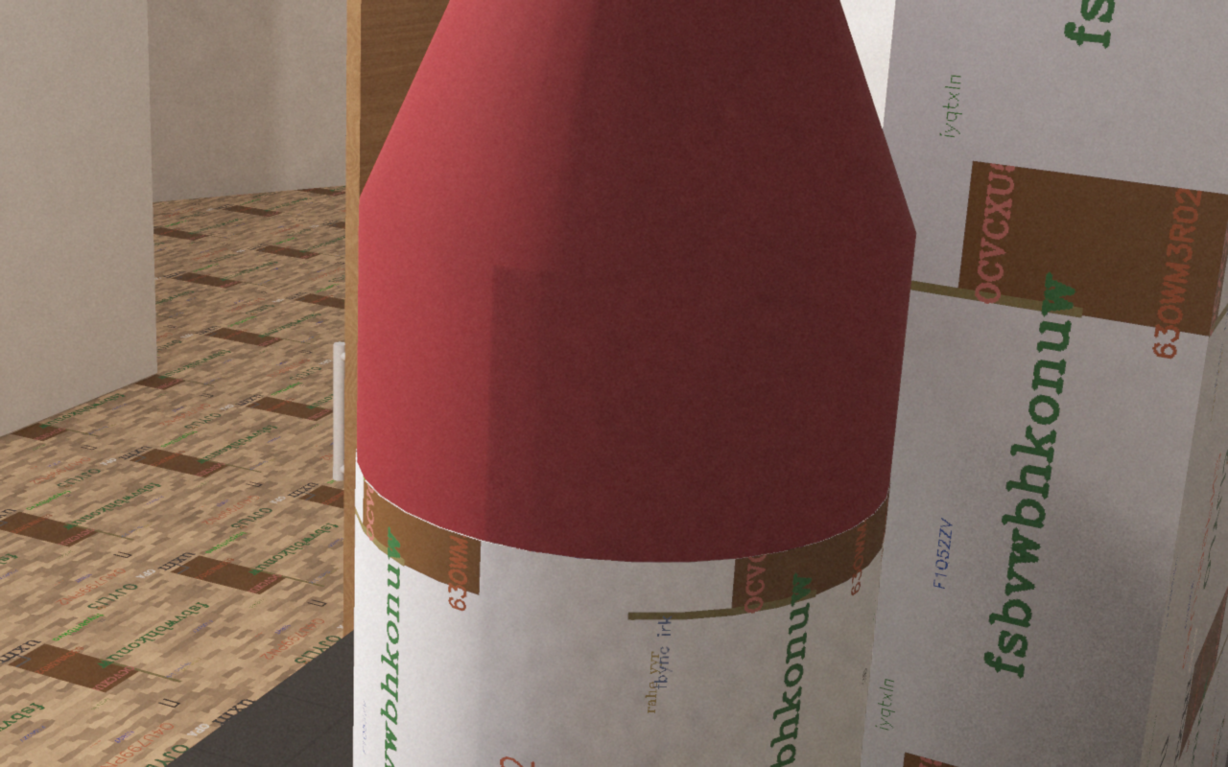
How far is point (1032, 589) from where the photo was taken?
281 millimetres

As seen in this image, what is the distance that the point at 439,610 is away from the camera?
0.750ft

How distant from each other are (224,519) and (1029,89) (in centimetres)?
200.5

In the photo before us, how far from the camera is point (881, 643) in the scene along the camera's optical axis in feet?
0.969

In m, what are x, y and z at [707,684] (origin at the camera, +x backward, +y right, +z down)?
(-0.225, 0.012, 0.038)

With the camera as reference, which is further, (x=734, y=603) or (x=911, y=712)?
(x=911, y=712)

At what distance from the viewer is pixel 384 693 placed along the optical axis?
9.52 inches

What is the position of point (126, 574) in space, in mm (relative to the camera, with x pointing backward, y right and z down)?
(-2010, -554, 217)

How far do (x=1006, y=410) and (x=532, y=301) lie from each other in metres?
0.097

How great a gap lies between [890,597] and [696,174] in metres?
0.109

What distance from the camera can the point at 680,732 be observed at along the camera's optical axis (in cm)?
22.6

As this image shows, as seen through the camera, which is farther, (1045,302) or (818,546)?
(1045,302)

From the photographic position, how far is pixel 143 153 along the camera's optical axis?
8.477ft

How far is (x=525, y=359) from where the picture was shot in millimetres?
213

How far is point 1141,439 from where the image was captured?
267mm

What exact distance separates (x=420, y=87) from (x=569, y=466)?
54mm

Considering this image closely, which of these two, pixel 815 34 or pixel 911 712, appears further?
pixel 911 712

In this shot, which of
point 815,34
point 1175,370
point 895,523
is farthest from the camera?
point 895,523

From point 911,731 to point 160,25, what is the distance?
12.090 ft

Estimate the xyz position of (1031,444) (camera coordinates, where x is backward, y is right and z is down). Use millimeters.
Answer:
(-275, 65, 9)

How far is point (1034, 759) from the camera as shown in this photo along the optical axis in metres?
0.288

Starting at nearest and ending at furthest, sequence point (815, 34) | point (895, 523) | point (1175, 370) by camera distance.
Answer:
point (815, 34), point (1175, 370), point (895, 523)

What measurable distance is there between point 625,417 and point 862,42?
435 millimetres
